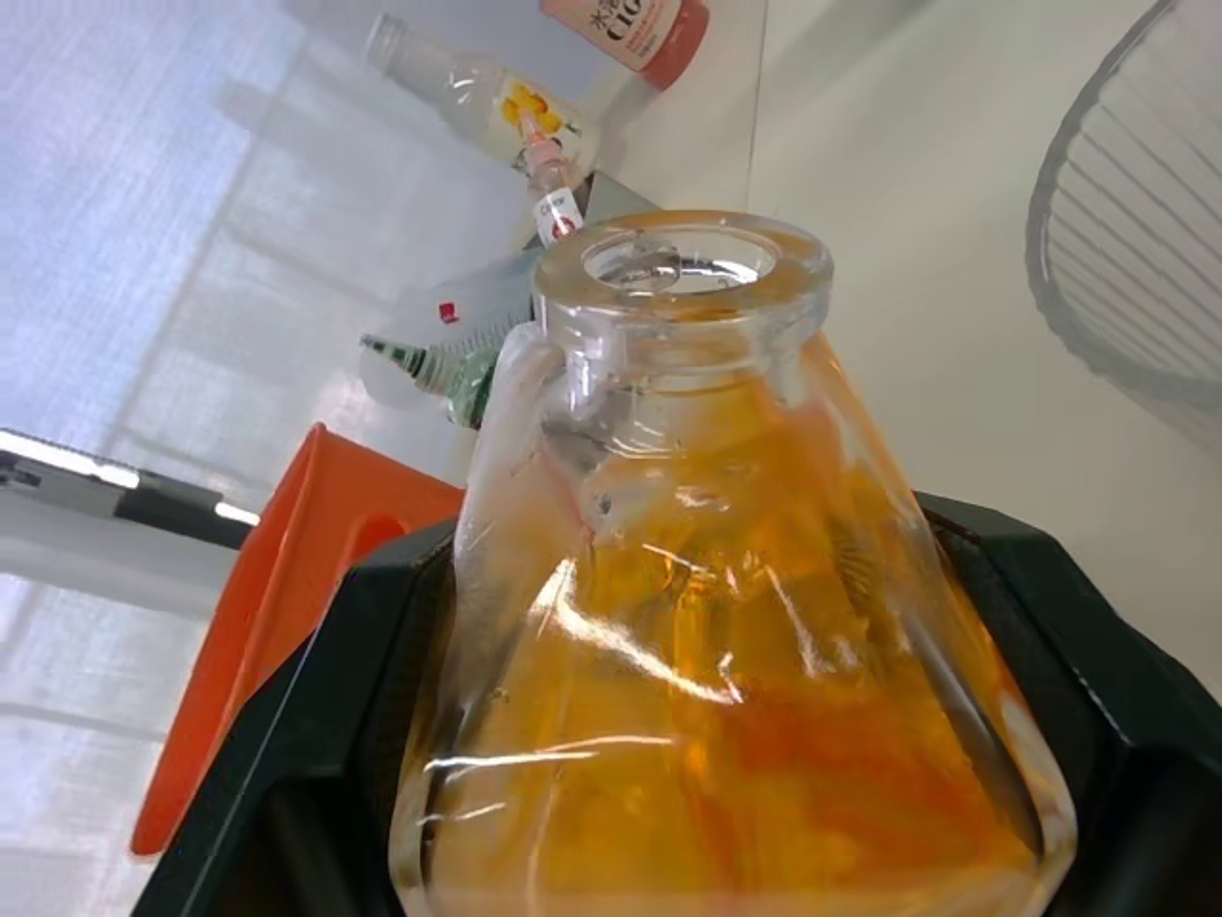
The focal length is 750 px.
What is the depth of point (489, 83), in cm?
52.4
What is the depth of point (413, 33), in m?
0.513
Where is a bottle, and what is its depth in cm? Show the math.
Position in the image: (478, 94)
Opposite edges: (460, 135), (501, 66)
Apparent span = √((501 - 460)² + (135 - 66)²) = 80 px
Actual span ≈ 5.6 cm
Depth = focal length · actual span / apparent span = 750 · 5.6 / 80 = 52.5 cm
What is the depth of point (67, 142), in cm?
69.3
